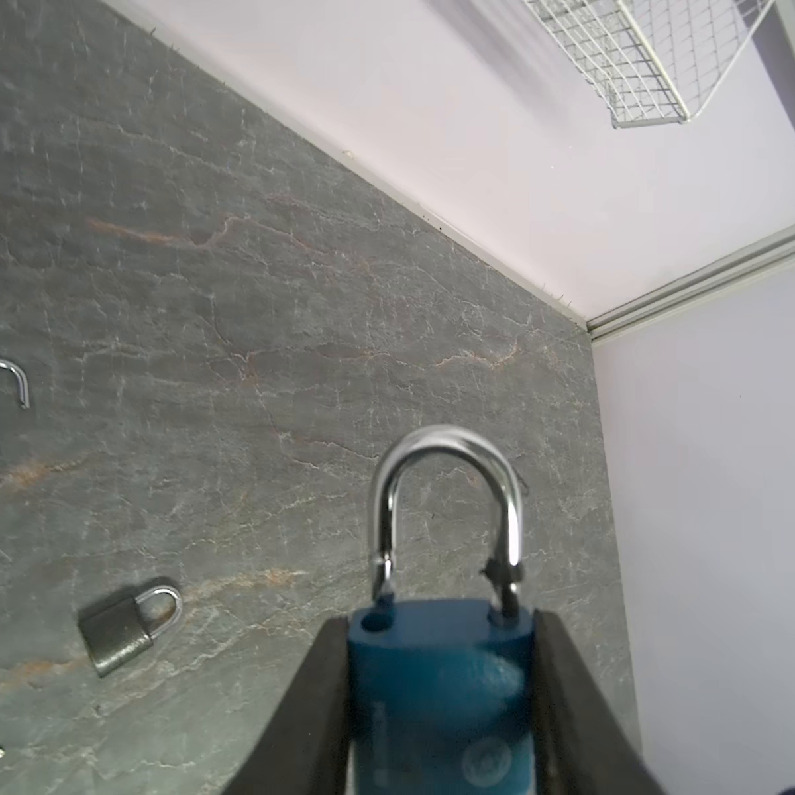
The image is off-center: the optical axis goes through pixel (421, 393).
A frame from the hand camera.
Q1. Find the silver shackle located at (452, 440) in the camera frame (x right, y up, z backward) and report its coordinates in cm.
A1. (0.4, -0.9, -9.1)

